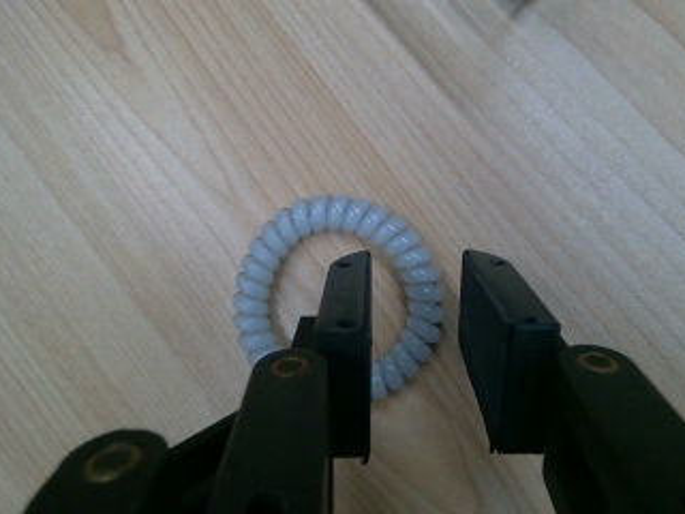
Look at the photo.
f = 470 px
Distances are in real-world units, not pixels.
What is the Euclidean distance between the spot at pixel 262,67 and the spot at pixel 617,146? It comes to 3.7 inches.
Depth to the spot at pixel 439,442, please. 4.6 inches, roughly.
I need to know if the spot at pixel 315,31 is closer than 10 inches to the camera. Answer yes or no. Yes.
Where along the depth axis is the spot at pixel 230,213, counting from the camera? 4.9 inches, roughly.
